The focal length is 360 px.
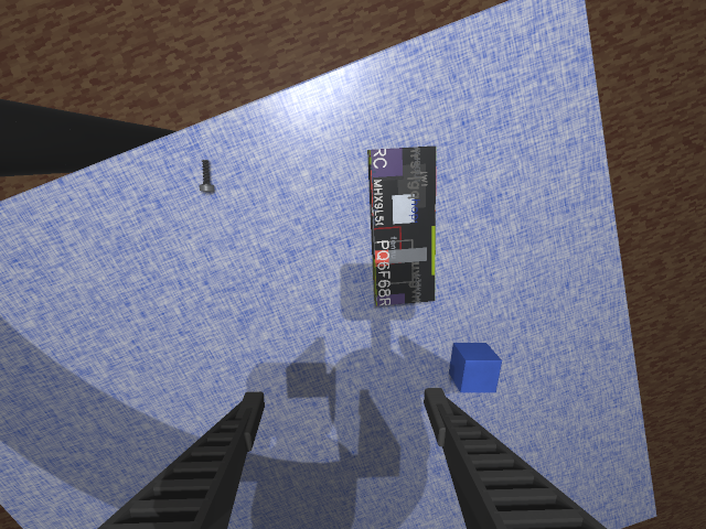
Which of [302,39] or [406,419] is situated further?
[302,39]

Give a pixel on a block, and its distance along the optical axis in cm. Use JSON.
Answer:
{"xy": [474, 368], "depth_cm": 44.4}

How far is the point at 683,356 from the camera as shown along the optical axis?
154.2 centimetres

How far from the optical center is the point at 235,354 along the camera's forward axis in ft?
1.52

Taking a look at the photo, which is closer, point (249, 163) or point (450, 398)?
point (249, 163)

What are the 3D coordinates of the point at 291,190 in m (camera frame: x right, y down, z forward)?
(-0.070, -0.085, 0.410)

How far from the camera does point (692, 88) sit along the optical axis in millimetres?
1222

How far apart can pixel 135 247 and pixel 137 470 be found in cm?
32.5

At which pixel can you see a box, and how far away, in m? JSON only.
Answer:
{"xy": [403, 224], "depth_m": 0.409}

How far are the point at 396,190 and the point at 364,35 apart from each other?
0.94 metres

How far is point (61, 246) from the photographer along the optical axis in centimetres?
40.8

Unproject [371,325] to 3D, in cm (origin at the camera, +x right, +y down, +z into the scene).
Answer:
(2.4, 8.0, 46.8)

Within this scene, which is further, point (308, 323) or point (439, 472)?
point (439, 472)

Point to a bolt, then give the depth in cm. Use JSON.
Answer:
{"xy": [206, 177], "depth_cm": 39.0}

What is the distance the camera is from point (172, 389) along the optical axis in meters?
0.47

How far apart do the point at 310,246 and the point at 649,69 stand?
1433mm

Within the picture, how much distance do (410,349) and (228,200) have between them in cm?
29.9

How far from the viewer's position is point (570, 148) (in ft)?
1.39

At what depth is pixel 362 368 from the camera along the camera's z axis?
485mm

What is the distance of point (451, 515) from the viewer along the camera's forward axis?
0.58 meters
